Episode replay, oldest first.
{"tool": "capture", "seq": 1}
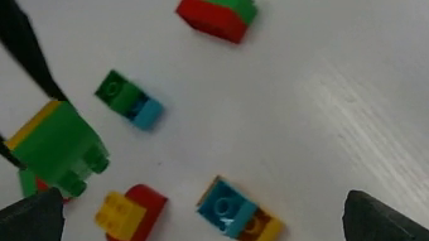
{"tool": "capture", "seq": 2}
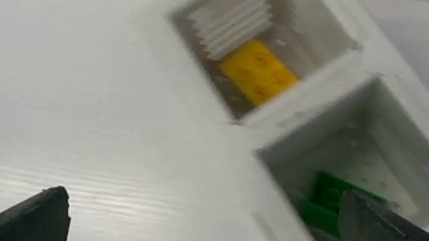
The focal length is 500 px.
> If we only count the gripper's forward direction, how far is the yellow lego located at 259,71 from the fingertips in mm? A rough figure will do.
163 mm more.
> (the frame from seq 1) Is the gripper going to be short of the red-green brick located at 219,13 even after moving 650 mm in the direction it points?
no
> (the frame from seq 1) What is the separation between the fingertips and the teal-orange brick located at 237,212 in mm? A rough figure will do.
The fingertips are 211 mm from the teal-orange brick located at 237,212.
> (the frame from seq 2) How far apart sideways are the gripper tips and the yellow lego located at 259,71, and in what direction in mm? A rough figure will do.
It's 30 mm right.
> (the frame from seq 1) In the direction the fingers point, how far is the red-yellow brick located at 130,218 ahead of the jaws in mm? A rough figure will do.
Something like 130 mm.
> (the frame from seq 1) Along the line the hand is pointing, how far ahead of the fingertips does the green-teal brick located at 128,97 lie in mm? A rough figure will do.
Around 240 mm forward.
